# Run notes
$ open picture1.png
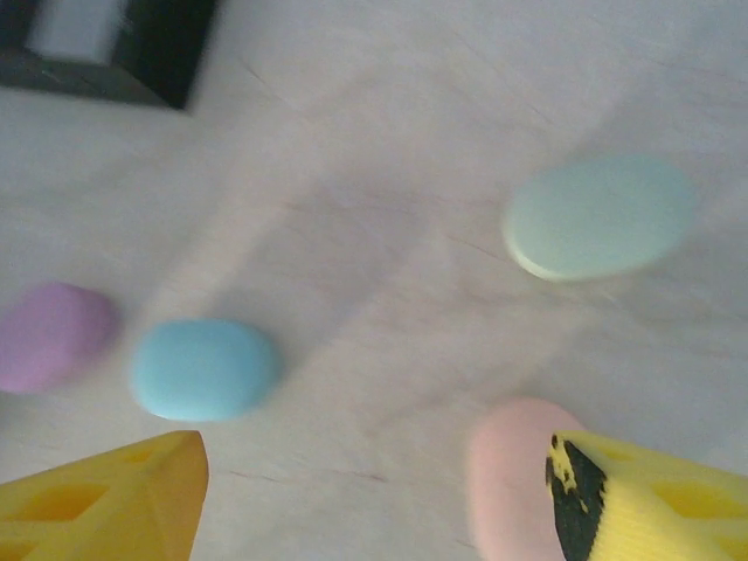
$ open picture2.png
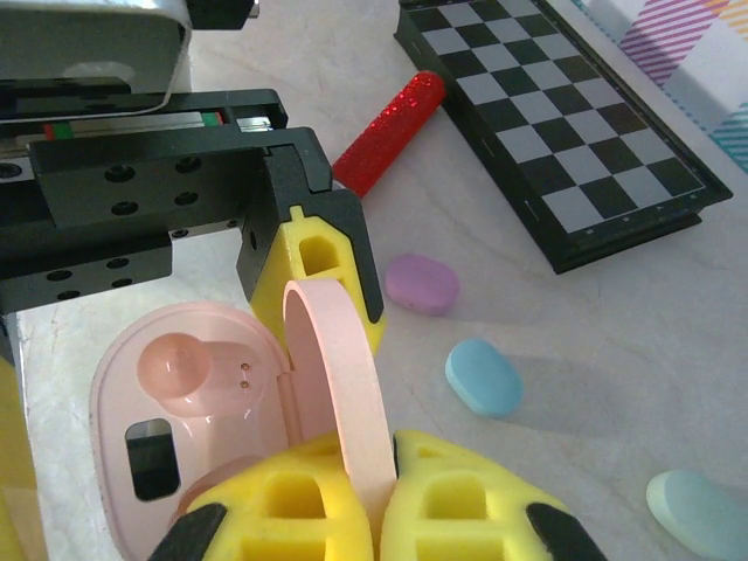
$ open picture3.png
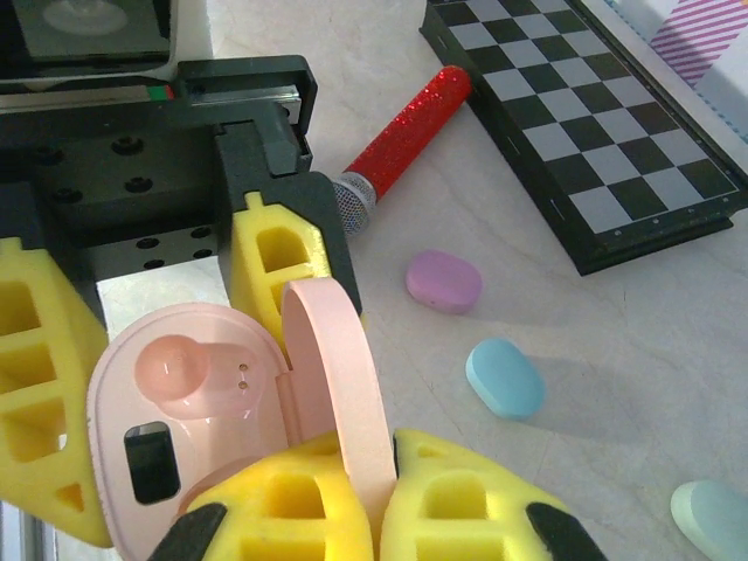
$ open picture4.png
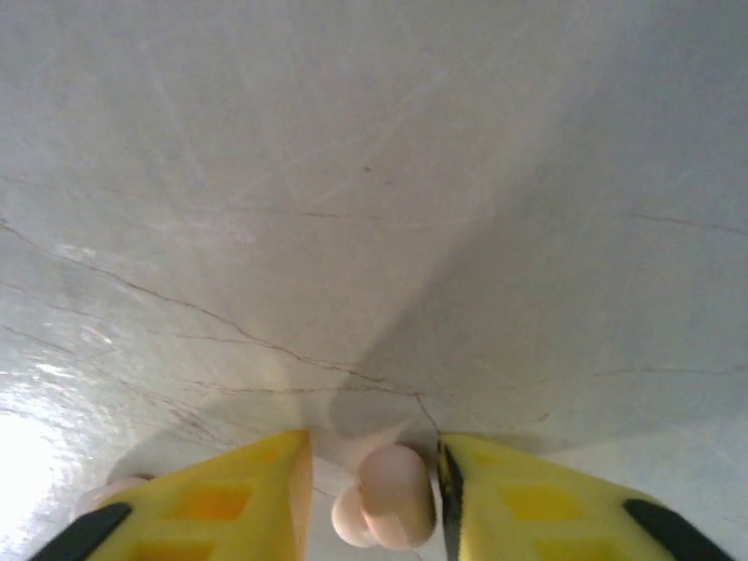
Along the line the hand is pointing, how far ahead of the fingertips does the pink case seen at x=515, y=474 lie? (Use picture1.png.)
around 3.9 cm
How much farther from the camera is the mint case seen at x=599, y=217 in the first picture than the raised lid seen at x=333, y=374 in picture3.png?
8.5 cm
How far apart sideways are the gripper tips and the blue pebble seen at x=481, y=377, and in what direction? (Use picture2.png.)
right by 7.8 cm
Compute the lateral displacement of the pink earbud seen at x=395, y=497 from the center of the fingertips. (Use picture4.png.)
right by 0.4 cm
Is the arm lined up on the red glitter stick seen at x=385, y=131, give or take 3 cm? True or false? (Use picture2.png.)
true
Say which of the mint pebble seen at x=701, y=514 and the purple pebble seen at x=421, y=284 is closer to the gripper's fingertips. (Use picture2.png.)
the purple pebble
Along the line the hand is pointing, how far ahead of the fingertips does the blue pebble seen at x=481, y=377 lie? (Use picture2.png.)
around 19.6 cm
